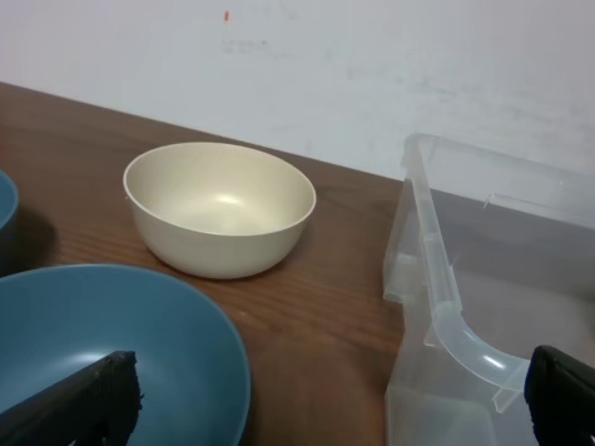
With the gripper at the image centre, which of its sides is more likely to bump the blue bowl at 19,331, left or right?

left

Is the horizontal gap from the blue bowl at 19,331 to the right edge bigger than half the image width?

yes

